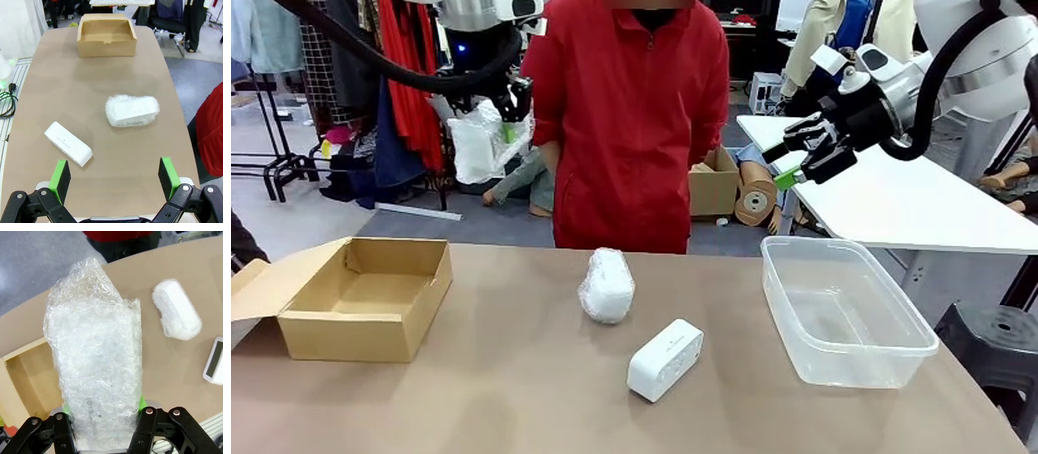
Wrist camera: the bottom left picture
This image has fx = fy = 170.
> How far does the camera sit from the spot at column 113, row 303, in inches? Digits only.
3.4
> Which is at less depth: the spot at column 124, row 277 or the wrapped clock located at column 95, row 365?
wrapped clock located at column 95, row 365
> Range to the spot at column 81, row 400, in inches? Digits only.
3.9
> I'd like the distance from the camera to the spot at column 21, row 438. I need it in inches. Digits only.
3.1
> Is the spot at column 149, row 316 at a shallower depth than the spot at column 131, row 309? (yes/no)
no
> What depth does the camera see the spot at column 104, row 295 at, in inches? Digits only.
3.6
